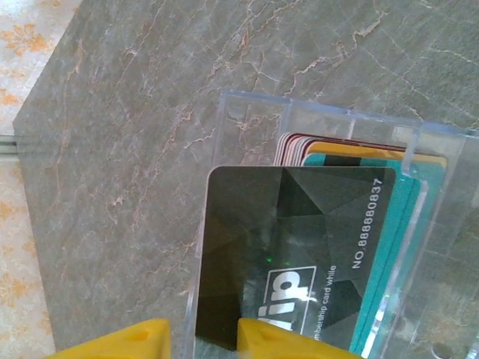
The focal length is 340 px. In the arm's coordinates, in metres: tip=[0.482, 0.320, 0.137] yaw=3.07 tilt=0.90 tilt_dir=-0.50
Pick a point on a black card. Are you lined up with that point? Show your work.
Black card: at (296, 245)
Going straight down, the gripper lands at: (204, 334)
Offset right in the image ≈ 0.015 m
Offset up in the image ≈ 0.024 m
Image right, in the arm's axes = (cos(yaw), sin(yaw)) = (cos(3.07), sin(3.07)) = (-0.997, 0.072)
Image up, in the arm's axes = (-sin(yaw), cos(yaw)) = (-0.072, -0.997)
Move = offset right × image right + offset up × image up = 0.015 × (-0.997, 0.072) + 0.024 × (-0.072, -0.997) = (-0.017, -0.023) m
Target = tip + move = (0.482, 0.320) + (-0.017, -0.023) = (0.465, 0.297) m
Length of the move = √((-0.017)² + (-0.023)²) = 0.029 m
Lined up (within 0.02 m)? 0.029 ≥ 0.02, so no
